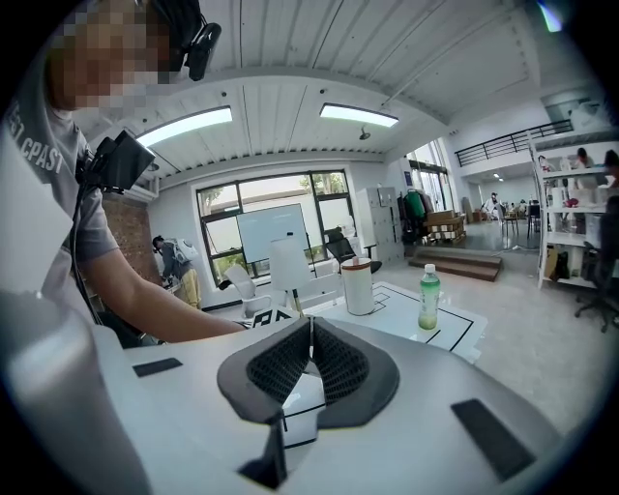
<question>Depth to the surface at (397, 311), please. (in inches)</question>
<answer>20.7in</answer>
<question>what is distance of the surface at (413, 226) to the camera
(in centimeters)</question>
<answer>336.8cm</answer>
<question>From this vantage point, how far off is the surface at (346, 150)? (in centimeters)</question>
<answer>309.5cm</answer>
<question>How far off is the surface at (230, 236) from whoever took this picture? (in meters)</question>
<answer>2.961m</answer>
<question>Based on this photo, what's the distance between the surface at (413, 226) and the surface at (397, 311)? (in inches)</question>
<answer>149.1in</answer>
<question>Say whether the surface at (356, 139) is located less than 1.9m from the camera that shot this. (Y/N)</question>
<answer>N</answer>
